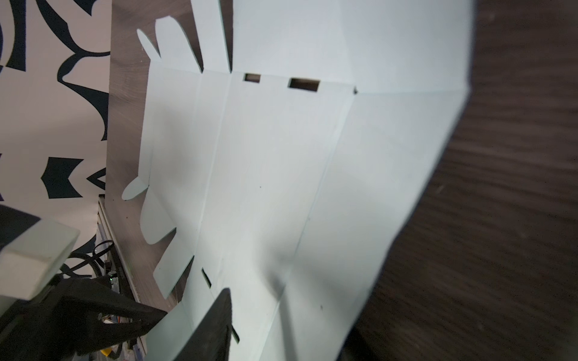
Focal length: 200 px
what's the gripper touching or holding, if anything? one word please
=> cardboard
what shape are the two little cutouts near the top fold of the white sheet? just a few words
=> small rectangular slots
Is the spot at pixel <289, 212> further away from the camera than the spot at <47, 109>? (Y/N)
=> N
What's the 3D distance the spot at pixel <289, 212> to the spot at <47, 109>? Give it in millimetres.
=> 670 mm
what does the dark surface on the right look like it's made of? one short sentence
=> it looks like dark wood or a wood-effect material.
